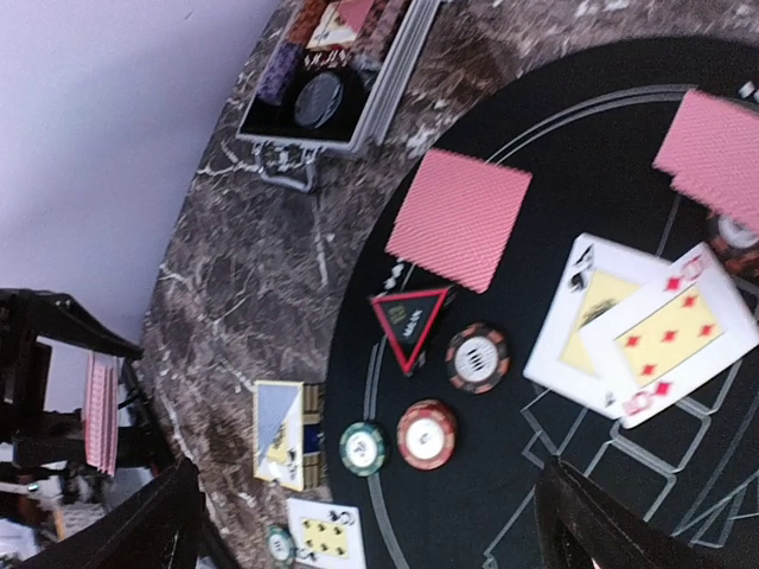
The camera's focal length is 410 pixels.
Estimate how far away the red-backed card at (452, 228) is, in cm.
28.4
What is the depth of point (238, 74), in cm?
59.6
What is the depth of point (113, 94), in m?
0.47
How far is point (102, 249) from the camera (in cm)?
55.3
